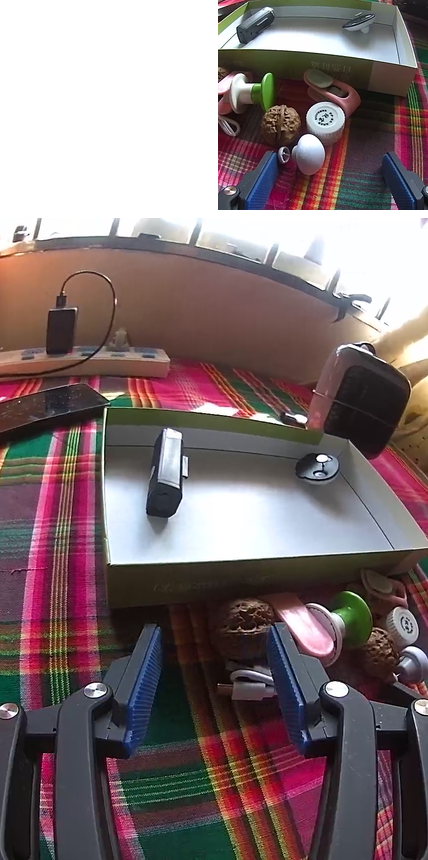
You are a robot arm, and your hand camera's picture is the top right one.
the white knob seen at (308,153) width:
2.0 cm.
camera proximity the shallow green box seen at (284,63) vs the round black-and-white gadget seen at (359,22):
The shallow green box.
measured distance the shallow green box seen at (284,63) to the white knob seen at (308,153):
8.5 cm.
